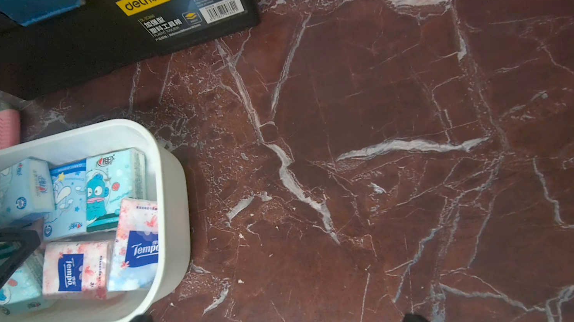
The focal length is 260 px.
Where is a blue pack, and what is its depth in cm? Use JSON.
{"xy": [64, 222], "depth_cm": 26.8}
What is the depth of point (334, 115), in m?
0.26
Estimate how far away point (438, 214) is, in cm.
22.9
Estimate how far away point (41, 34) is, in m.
0.25
